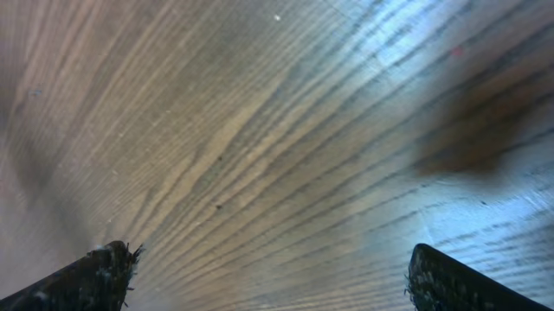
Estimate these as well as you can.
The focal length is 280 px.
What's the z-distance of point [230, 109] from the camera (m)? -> 0.157
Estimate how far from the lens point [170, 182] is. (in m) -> 0.207
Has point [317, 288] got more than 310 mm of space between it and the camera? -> no
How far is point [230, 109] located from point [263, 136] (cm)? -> 2.5
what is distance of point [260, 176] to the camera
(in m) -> 0.163
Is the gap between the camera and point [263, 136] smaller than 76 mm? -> no
